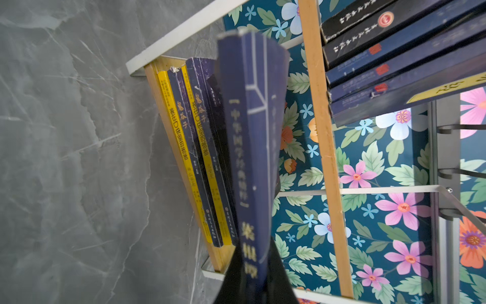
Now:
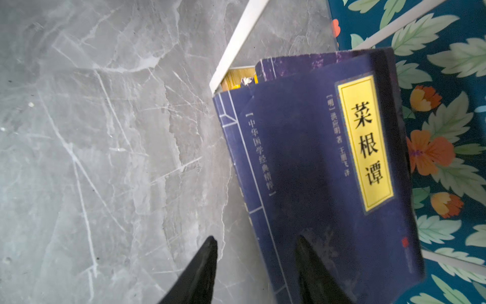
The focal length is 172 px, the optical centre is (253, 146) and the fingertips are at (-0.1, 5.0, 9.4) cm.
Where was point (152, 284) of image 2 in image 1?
[72, 262]
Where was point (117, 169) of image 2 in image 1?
[11, 142]
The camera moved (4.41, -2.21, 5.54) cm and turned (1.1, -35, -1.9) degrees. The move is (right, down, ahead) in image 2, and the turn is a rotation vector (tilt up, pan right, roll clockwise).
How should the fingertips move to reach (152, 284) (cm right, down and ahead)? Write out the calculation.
Same point in image 1: (72, 262)
Lens distortion: small
With the camera's turn undone = (72, 262) rotated by (-1.1, 35, 1.9) degrees = (215, 228)
Disparity in x = 215 − 152 = 63 px
Pixels from centre = 215 − 253 = -38 px
Depth = (focal length × move right − pixels from centre × move ahead) / disparity = (172 × 4.41 − (-38) × 5.54) / 63 = (758.52 − (-210.52)) / 63 = 969.04 / 63 = 15.4 cm
Right of the camera ≈ -9.2 cm
Down from the camera ≈ 11.6 cm
Offset = (right, down, depth) − fingertips = (-9.2, 11.6, 15.4) − (-0.1, 5.0, 9.4) = (-9.1, 6.6, 6.0) cm
Between the fingers? no
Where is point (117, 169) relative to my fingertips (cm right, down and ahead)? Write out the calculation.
Same point in image 1: (11, 142)
Lens distortion: small
With the camera's turn undone = (11, 142) rotated by (-1.1, 35, 1.9) degrees = (192, 143)
Disparity in x = 192 − 117 = 75 px
Pixels from centre = 192 − 253 = -61 px
Depth = (focal length × move right − pixels from centre × move ahead) / disparity = (172 × 4.41 − (-61) × 5.54) / 75 = (758.52 − (-337.94)) / 75 = 1096.46 / 75 = 14.6 cm
Right of the camera = (x − centre x) × depth / focal length = (117 − 253) × 14.6 / 172 = -11.5 cm
Down from the camera = (y − centre y) × depth / focal length = (169 − 146) × 14.6 / 172 = 2.0 cm
Offset = (right, down, depth) − fingertips = (-11.5, 2.0, 14.6) − (-0.1, 5.0, 9.4) = (-11.4, -3.0, 5.2) cm
Between the fingers? no
